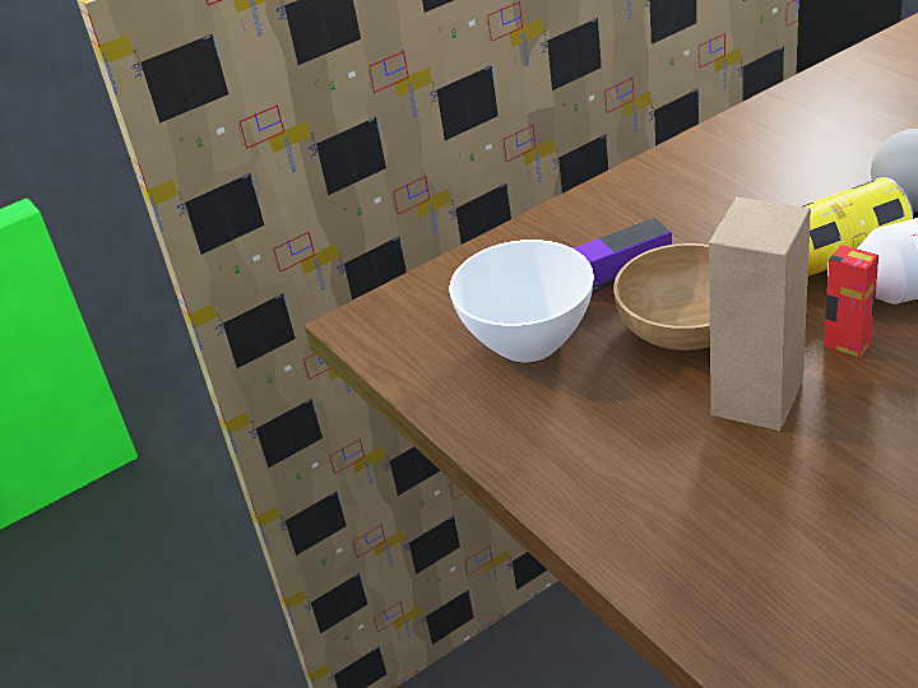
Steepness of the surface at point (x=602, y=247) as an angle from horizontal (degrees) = 0°
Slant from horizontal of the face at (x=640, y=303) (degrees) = 41°
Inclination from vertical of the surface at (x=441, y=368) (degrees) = 90°
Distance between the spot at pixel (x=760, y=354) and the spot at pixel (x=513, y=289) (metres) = 0.229 m
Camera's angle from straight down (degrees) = 52°
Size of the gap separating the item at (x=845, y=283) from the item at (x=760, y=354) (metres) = 0.042 m
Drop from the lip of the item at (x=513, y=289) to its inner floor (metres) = 0.054 m
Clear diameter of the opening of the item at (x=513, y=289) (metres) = 0.102 m
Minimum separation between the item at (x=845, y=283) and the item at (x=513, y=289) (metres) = 0.165 m
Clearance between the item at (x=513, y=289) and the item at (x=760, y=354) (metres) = 0.103 m
